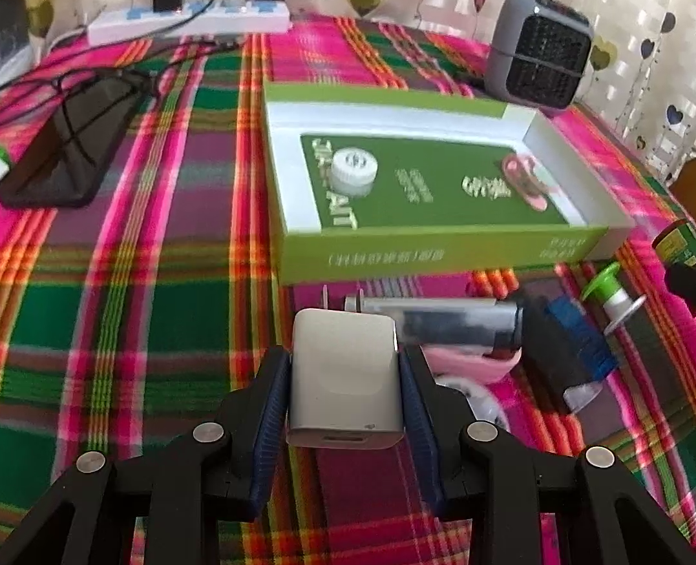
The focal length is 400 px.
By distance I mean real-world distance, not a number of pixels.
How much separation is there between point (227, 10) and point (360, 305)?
1.392 feet

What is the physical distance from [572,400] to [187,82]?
1.183 feet

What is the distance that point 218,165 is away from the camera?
0.23 m

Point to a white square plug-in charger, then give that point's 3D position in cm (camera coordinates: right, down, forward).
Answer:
[344,380], at (-0.1, 2.8, 11.0)

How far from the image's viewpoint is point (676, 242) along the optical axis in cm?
17.6

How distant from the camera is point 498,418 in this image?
146mm

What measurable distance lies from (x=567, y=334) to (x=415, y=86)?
0.29 meters

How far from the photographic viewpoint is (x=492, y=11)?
0.51 m

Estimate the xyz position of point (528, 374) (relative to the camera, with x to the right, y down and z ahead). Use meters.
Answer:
(0.089, 0.047, 0.180)

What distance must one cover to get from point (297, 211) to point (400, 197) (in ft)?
0.22

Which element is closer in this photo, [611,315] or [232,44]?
[611,315]

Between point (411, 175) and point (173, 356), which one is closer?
point (173, 356)

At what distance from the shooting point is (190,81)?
297mm

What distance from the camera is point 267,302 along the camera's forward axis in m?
0.18

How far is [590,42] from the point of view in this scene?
31.0 cm

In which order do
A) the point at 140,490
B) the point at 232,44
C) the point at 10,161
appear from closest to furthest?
the point at 140,490 < the point at 10,161 < the point at 232,44

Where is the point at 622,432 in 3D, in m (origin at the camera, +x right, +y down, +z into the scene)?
(0.146, 0.083, 0.165)

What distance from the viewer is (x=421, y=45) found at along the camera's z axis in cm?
46.7
